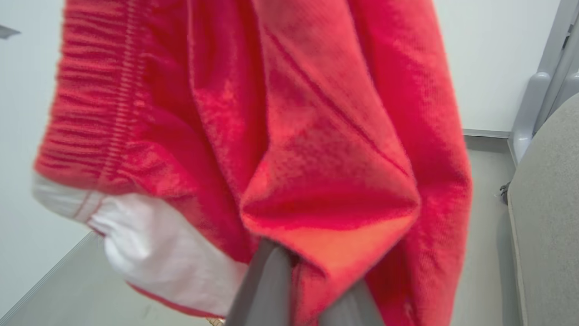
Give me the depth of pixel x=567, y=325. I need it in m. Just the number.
0.243
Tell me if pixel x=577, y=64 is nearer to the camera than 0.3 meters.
nope
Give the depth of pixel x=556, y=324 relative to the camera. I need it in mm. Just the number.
261
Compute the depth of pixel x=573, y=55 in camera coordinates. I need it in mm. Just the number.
523
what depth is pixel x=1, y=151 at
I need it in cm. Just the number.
50.8
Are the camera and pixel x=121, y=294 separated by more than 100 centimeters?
nope
